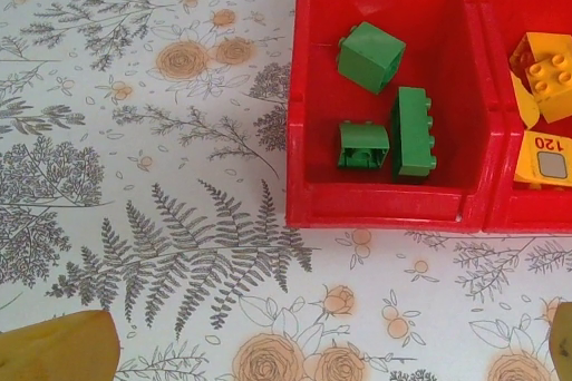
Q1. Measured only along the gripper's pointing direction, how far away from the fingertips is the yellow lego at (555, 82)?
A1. 238 mm in the pointing direction.

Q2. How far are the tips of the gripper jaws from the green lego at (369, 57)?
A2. 253 mm from the fingertips.

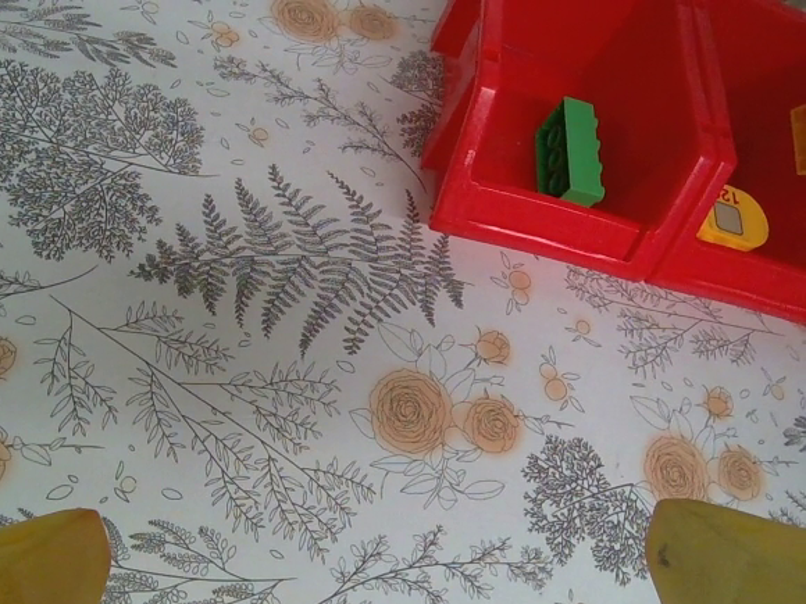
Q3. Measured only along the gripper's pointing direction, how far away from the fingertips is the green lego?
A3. 225 mm in the pointing direction.

